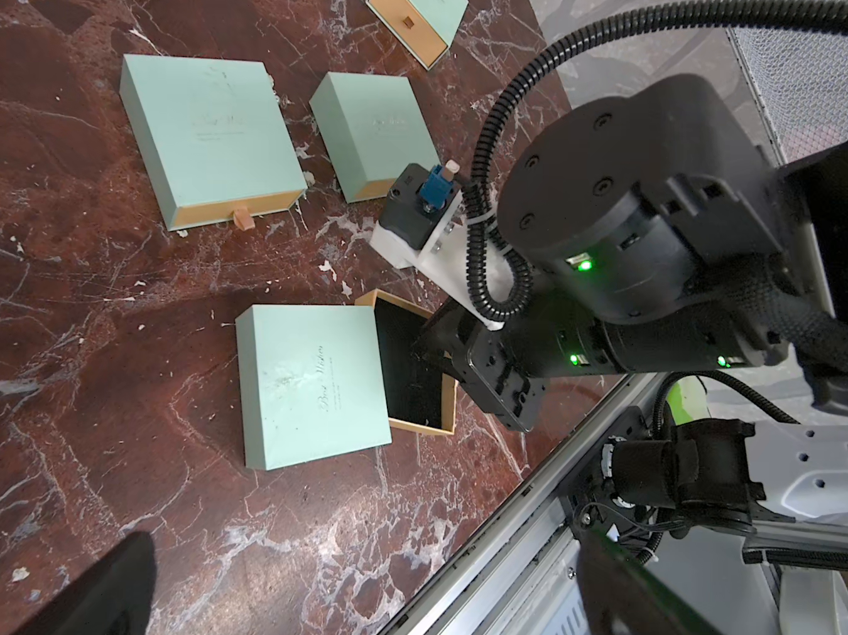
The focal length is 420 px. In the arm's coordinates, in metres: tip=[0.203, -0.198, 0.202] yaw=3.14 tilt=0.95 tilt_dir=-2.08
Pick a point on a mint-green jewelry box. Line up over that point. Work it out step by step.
Mint-green jewelry box: at (311, 382)
Going straight down, the gripper lands at: (182, 500)
Offset right in the image ≈ 0.062 m
Offset up in the image ≈ 0.065 m
Image right, in the arm's axes = (cos(yaw), sin(yaw)) = (cos(3.14), sin(3.14)) = (-1.000, 0.002)
Image up, in the arm's axes = (-sin(yaw), cos(yaw)) = (-0.002, -1.000)
Move = offset right × image right + offset up × image up = 0.062 × (-1.000, 0.002) + 0.065 × (-0.002, -1.000) = (-0.062, -0.065) m
New position = tip + move = (0.203, -0.198) + (-0.062, -0.065) = (0.141, -0.263) m
Length of the move = √((-0.062)² + (-0.065)²) = 0.090 m
Already lined up (within 0.02 m)? 0.090 ≥ 0.02, so no
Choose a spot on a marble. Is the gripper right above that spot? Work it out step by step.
Marble: at (1, 366)
Going straight down, the gripper lands at: (182, 500)
Offset right in the image ≈ -0.095 m
Offset up in the image ≈ 0.063 m
Image right, in the arm's axes = (cos(yaw), sin(yaw)) = (cos(3.14), sin(3.14)) = (-1.000, 0.002)
Image up, in the arm's axes = (-sin(yaw), cos(yaw)) = (-0.002, -1.000)
Move = offset right × image right + offset up × image up = -0.095 × (-1.000, 0.002) + 0.063 × (-0.002, -1.000) = (0.095, -0.063) m
New position = tip + move = (0.203, -0.198) + (0.095, -0.063) = (0.298, -0.261) m
Length of the move = √(0.095² + (-0.063)²) = 0.114 m
Lined up (within 0.02 m)? 0.114 ≥ 0.02, so no
